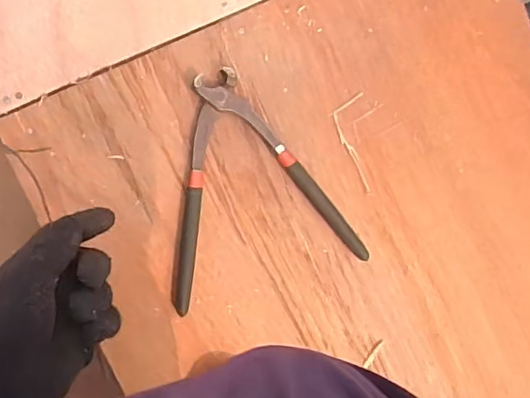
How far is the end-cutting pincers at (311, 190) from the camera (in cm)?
50.2
